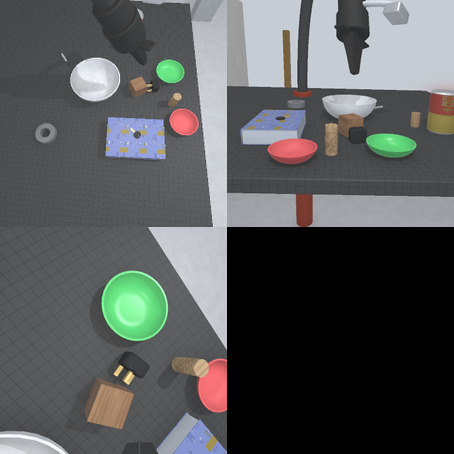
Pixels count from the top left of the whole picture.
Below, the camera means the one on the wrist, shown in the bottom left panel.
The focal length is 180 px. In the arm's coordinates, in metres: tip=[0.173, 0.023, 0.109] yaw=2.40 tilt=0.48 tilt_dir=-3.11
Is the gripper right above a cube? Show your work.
Cube: at (108, 404)
Going straight down, the gripper lands at: (109, 404)
Gap right in the picture: about -0.001 m
Gap up in the picture: about 0.000 m
Picture right, in the arm's axes = (cos(yaw), sin(yaw)) = (cos(2.40), sin(2.40)) = (-0.737, 0.675)
Picture up, in the arm's axes = (-sin(yaw), cos(yaw)) = (-0.675, -0.737)
Move = gap right * picture right + gap up * picture up = -0.001 * (-0.737, 0.675) + 0.000 * (-0.675, -0.737) = (0.001, -0.001) m
Target = tip + move = (0.173, 0.023) + (0.001, -0.001) = (0.174, 0.022) m
Length of the move = sqrt(0.001^2 + (-0.001)^2) = 0.001 m
Lined up (within 0.02 m)? 0.001 < 0.02, so yes
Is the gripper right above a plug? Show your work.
Plug: at (132, 366)
Going straight down, the gripper lands at: (109, 404)
Gap right in the picture: about 0.035 m
Gap up in the picture: about 0.043 m
Picture right, in the arm's axes = (cos(yaw), sin(yaw)) = (cos(2.40), sin(2.40)) = (-0.737, 0.675)
Picture up, in the arm's axes = (-sin(yaw), cos(yaw)) = (-0.675, -0.737)
Move = gap right * picture right + gap up * picture up = 0.035 * (-0.737, 0.675) + 0.043 * (-0.675, -0.737) = (-0.055, -0.008) m
Target = tip + move = (0.173, 0.023) + (-0.055, -0.008) = (0.118, 0.015) m
Length of the move = sqrt((-0.055)^2 + (-0.008)^2) = 0.056 m
Lined up (within 0.02 m)? 0.056 >= 0.02, so no
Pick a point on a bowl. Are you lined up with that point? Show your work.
Bowl: at (134, 305)
Going straight down, the gripper lands at: (109, 404)
Gap right in the picture: about 0.050 m
Gap up in the picture: about 0.134 m
Picture right, in the arm's axes = (cos(yaw), sin(yaw)) = (cos(2.40), sin(2.40)) = (-0.737, 0.675)
Picture up, in the arm's axes = (-sin(yaw), cos(yaw)) = (-0.675, -0.737)
Move = gap right * picture right + gap up * picture up = 0.050 * (-0.737, 0.675) + 0.134 * (-0.675, -0.737) = (-0.127, -0.065) m
Target = tip + move = (0.173, 0.023) + (-0.127, -0.065) = (0.046, -0.042) m
Length of the move = sqrt((-0.127)^2 + (-0.065)^2) = 0.143 m
Lined up (within 0.02 m)? 0.143 >= 0.02, so no
